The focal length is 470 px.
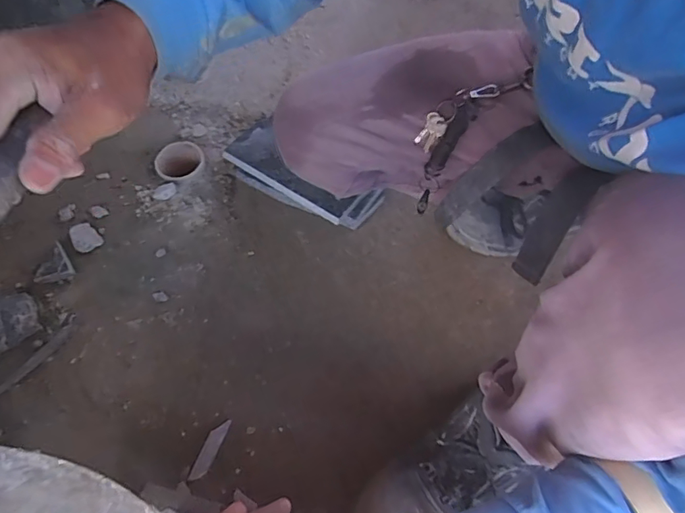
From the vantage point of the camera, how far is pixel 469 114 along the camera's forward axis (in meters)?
0.49

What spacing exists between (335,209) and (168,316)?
0.955 feet

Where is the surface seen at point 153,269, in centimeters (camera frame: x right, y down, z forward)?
(-29.3, 2.1, 72.7)

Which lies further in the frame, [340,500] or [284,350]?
[284,350]

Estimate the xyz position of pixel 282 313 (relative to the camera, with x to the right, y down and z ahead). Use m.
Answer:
(-0.089, 0.085, 0.697)

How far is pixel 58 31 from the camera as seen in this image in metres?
0.26

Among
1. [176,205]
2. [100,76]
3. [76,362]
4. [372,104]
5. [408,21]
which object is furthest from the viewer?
[408,21]

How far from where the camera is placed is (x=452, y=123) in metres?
0.50

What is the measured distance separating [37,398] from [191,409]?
0.20 metres

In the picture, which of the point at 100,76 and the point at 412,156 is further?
the point at 412,156

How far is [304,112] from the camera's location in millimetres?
552

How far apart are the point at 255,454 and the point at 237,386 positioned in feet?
0.30

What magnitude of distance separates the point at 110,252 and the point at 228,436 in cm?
34.7

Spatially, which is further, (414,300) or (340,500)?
(414,300)

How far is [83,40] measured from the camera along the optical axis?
0.876ft

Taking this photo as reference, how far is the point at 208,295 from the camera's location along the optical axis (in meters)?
0.70

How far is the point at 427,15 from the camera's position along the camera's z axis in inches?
44.20

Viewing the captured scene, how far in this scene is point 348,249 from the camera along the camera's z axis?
77.1 cm

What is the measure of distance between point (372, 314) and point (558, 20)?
19.32 inches

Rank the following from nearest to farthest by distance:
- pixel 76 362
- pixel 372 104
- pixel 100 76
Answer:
pixel 100 76 < pixel 372 104 < pixel 76 362

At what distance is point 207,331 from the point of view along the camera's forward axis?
0.67 m

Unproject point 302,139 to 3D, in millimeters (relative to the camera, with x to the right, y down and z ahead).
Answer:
(-48, -140, 562)

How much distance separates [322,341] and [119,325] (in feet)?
0.95
